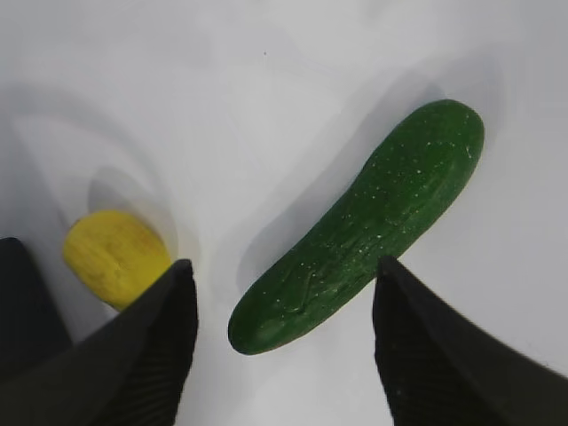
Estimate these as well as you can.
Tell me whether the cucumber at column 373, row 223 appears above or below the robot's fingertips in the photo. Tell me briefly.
In the photo, the cucumber at column 373, row 223 is above the robot's fingertips.
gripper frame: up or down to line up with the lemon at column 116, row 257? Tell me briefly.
Move down.
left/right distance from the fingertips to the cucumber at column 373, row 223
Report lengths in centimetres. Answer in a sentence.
Laterally, the cucumber at column 373, row 223 lies away from the gripper tips by 4.6 centimetres to the right.
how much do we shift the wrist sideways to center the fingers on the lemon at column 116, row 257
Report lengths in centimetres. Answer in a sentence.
For the fingers to line up with the lemon at column 116, row 257, the hand should shift 9.7 centimetres to the left.
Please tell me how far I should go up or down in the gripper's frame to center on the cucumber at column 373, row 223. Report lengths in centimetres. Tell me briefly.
You'd move 2.7 centimetres down.
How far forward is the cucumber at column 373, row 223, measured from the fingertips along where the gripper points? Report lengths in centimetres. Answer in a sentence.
Moving straight along its axis, the tool tip reaches the level of the cucumber at column 373, row 223 after 8.8 centimetres.
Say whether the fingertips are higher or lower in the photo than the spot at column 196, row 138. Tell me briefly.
The fingertips are lower in the photo.
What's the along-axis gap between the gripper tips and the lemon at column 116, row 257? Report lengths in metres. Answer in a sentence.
The forward distance from the fingertips along the tool axis to the lemon at column 116, row 257 is 0.127 metres.
